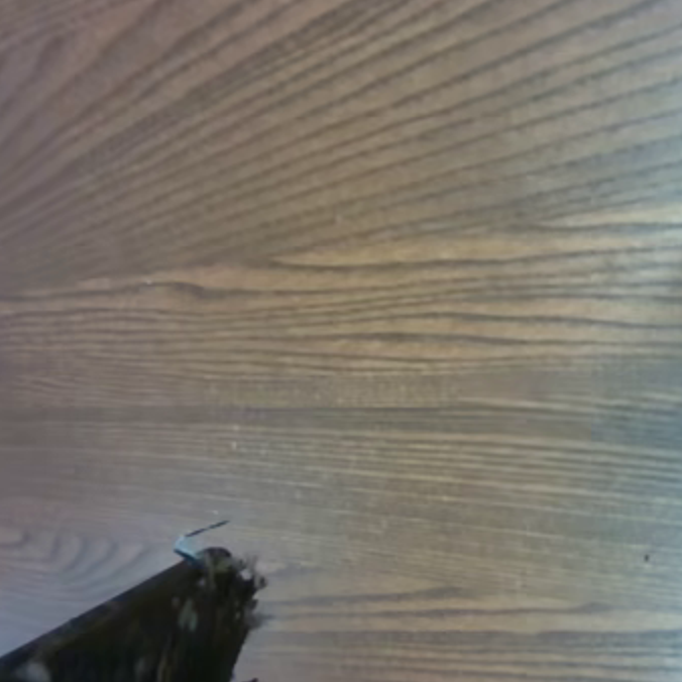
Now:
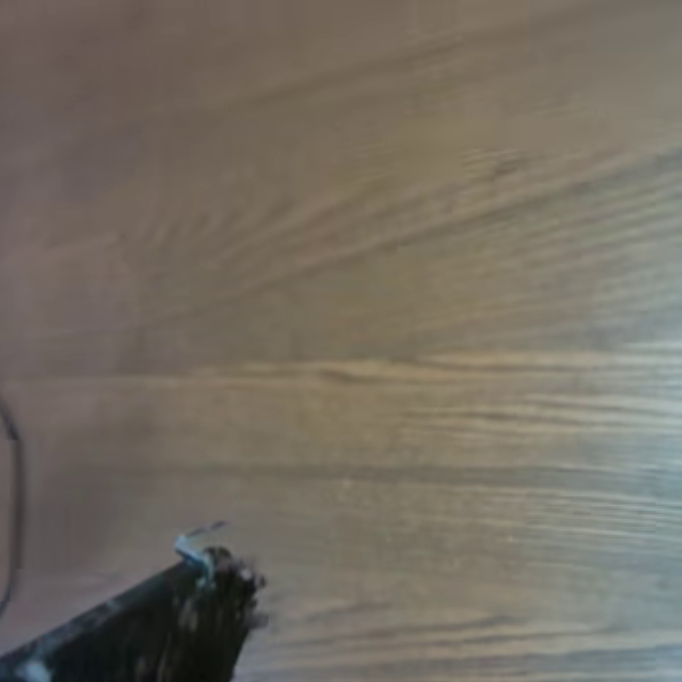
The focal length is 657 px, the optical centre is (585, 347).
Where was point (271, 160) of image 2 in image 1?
out of view
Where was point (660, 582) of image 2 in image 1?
[646, 554]
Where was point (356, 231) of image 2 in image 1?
[155, 71]
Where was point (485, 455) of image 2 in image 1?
[392, 390]
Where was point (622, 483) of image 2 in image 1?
[581, 425]
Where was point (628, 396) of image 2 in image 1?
[576, 300]
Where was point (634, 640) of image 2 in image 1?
[618, 622]
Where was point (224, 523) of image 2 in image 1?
[117, 476]
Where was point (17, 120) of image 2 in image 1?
out of view
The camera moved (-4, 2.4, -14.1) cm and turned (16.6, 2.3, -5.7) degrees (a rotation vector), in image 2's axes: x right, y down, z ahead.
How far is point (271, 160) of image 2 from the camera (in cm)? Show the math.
In image 1: out of view, so can't triangulate
Estimated depth ≈ 48.9 cm
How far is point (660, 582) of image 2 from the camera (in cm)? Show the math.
In image 1: (646, 554)
Lens distortion: small
Corrected for the turn = (646, 554) rotated by (-16.6, -2.3, 5.7) degrees = (592, 795)
Disparity in y = 795 - 582 = 213 px
Pixels from centre = 795 - 347 = 448 px
Depth = (focal length · move down - pixels from centre · move ahead) / disparity = (657 · 2.4 - 448 · (-14.1)) / 213 = (1576.8 - (-6316.8)) / 213 = 7893.6 / 213 = 37.1 cm
